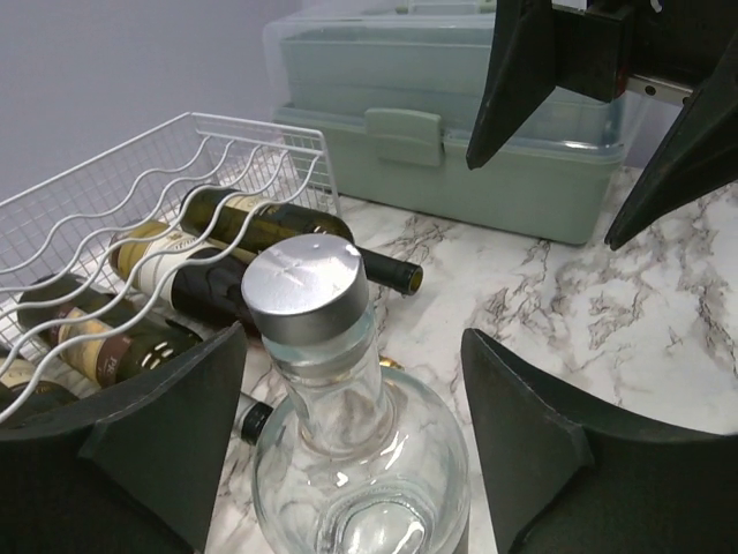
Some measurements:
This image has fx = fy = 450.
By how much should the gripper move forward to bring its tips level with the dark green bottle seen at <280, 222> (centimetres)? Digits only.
25.7
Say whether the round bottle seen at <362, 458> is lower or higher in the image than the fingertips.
lower
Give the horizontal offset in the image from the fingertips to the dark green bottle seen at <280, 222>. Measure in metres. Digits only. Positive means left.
0.086
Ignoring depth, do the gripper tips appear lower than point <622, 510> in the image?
no
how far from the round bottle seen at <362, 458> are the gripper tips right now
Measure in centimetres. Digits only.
4.3
